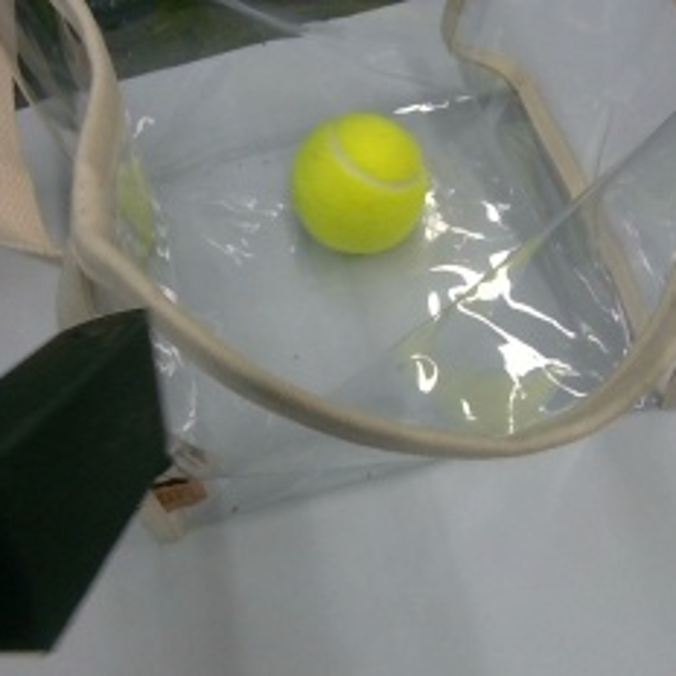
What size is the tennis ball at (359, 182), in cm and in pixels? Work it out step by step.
Real span ≈ 6.4 cm
Edges: (359, 115), (359, 252)
Apparent span = 252 - 115 = 137 px
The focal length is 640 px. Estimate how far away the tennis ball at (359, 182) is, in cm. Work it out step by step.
Depth = focal length * real span / apparent span = 640 * 6.4 / 137 = 29.9 cm
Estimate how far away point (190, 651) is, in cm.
27.4
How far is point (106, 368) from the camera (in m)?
0.077
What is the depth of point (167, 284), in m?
0.341
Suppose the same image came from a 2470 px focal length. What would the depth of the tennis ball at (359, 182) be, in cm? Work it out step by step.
Depth = focal length * real span / apparent span = 2470 * 6.4 / 137 = 115.4 cm
